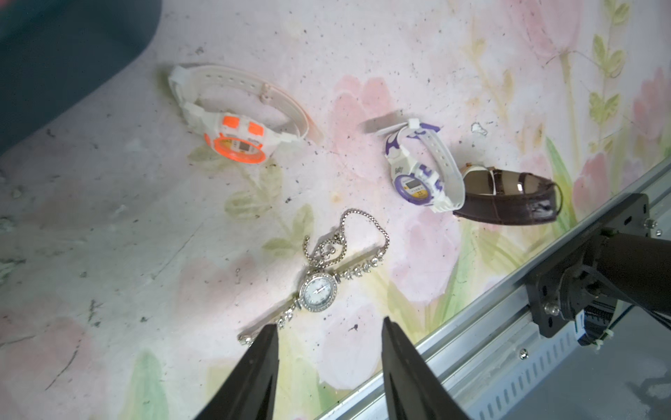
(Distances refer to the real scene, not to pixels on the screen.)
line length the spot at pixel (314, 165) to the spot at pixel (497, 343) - 0.240 metres
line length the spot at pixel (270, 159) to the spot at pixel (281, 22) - 0.074 metres
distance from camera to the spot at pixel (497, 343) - 0.227 metres
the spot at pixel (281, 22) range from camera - 0.136 metres
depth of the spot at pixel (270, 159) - 0.143 metres
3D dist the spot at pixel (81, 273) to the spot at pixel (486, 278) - 0.289 metres
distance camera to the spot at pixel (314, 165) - 0.152 metres
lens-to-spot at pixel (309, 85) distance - 0.146 metres
